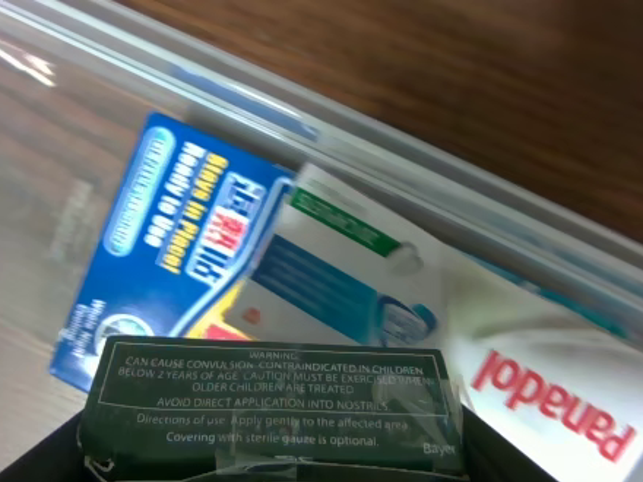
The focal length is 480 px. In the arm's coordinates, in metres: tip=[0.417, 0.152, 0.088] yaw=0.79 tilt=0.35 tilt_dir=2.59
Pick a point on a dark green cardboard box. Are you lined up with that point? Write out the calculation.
Dark green cardboard box: pixel (276, 395)
Spot straight below the gripper: (278, 435)
Offset right in the image ~ 0.001 m
Offset up in the image ~ 0.013 m
Image right, in the arm's axes = (cos(yaw), sin(yaw)) = (cos(0.79), sin(0.79)) = (0.704, 0.710)
Image up, in the arm's axes = (-sin(yaw), cos(yaw)) = (-0.710, 0.704)
Move = offset right * image right + offset up * image up = 0.001 * (0.704, 0.710) + 0.013 * (-0.710, 0.704) = (-0.009, 0.010) m
Target = tip + move = (0.417, 0.152) + (-0.009, 0.010) = (0.408, 0.162) m
Distance to move = sqrt((-0.009)**2 + 0.010**2) = 0.013 m
Lined up (within 0.02 m)? 0.013 < 0.02, so yes
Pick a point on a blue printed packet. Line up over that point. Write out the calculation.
Blue printed packet: pixel (160, 240)
Spot straight below the gripper: (278, 435)
Offset right in the image ~ -0.044 m
Offset up in the image ~ 0.036 m
Image right, in the arm's axes = (cos(yaw), sin(yaw)) = (cos(0.79), sin(0.79)) = (0.704, 0.710)
Image up, in the arm's axes = (-sin(yaw), cos(yaw)) = (-0.710, 0.704)
Move = offset right * image right + offset up * image up = -0.044 * (0.704, 0.710) + 0.036 * (-0.710, 0.704) = (-0.057, -0.006) m
Target = tip + move = (0.417, 0.152) + (-0.057, -0.006) = (0.360, 0.146) m
Distance to move = sqrt((-0.057)**2 + (-0.006)**2) = 0.057 m
Lined up before moving (within 0.02 m)? 0.057 >= 0.02, so no
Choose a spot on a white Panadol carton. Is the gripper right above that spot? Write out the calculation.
White Panadol carton: pixel (561, 402)
Spot straight below the gripper: (278, 435)
Offset right in the image ~ 0.071 m
Offset up in the image ~ -0.005 m (as if seen from straight overhead; perspective puts the point's pixel above the landing spot)
Image right, in the arm's axes = (cos(yaw), sin(yaw)) = (cos(0.79), sin(0.79)) = (0.704, 0.710)
Image up, in the arm's axes = (-sin(yaw), cos(yaw)) = (-0.710, 0.704)
Move = offset right * image right + offset up * image up = 0.071 * (0.704, 0.710) + (-0.005) * (-0.710, 0.704) = (0.054, 0.047) m
Target = tip + move = (0.417, 0.152) + (0.054, 0.047) = (0.471, 0.199) m
Distance to move = sqrt(0.054**2 + 0.047**2) = 0.072 m
Lined up (within 0.02 m)? 0.072 >= 0.02, so no
